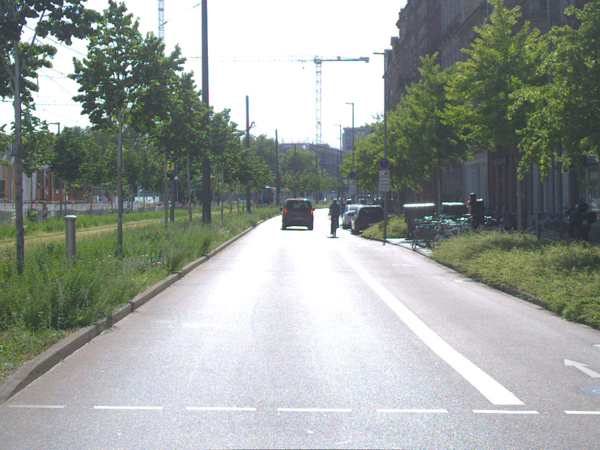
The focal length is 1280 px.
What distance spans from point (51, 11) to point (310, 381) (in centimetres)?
712

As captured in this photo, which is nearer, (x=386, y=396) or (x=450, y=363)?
(x=386, y=396)

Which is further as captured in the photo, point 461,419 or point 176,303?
point 176,303

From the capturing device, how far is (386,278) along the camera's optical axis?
27.2 meters

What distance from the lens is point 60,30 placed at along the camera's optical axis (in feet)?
52.7

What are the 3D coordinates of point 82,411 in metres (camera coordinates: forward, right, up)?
(9.53, -1.61, -1.37)

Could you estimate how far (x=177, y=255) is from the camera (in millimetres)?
26093

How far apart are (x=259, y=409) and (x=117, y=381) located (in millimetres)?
1881

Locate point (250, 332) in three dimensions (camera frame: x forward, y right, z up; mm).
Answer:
(15546, -600, -1286)

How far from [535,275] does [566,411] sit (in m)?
13.8

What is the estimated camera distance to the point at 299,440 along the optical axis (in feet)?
27.8

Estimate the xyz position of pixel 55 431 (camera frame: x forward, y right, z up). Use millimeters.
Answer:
(8621, -1637, -1375)

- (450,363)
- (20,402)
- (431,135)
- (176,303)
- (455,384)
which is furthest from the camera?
(431,135)

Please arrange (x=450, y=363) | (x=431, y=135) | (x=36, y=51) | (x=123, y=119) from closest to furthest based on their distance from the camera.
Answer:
(x=450, y=363)
(x=36, y=51)
(x=123, y=119)
(x=431, y=135)

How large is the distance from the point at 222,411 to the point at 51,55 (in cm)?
866

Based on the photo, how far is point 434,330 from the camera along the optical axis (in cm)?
1610

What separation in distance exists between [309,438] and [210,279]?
1699 cm

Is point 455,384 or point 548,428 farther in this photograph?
point 455,384

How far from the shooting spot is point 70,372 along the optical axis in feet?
37.7

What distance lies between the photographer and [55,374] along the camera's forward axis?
11.4 m

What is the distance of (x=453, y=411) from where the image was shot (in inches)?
384

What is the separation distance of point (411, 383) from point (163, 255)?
50.1 feet

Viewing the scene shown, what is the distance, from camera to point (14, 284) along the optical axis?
1577 cm
